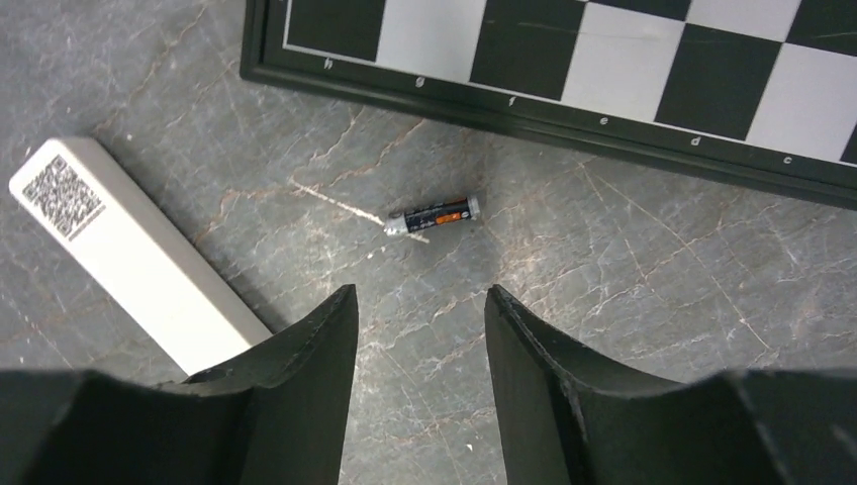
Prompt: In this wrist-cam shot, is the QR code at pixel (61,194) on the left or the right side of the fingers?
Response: I'd say left.

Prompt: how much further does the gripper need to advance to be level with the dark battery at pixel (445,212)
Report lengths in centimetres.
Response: The dark battery at pixel (445,212): 5 cm.

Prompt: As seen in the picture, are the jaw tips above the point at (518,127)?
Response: No.

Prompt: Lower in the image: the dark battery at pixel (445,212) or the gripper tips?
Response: The gripper tips are lower in the image.

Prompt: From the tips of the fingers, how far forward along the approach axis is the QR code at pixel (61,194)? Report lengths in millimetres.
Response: About 50 mm, forward only.

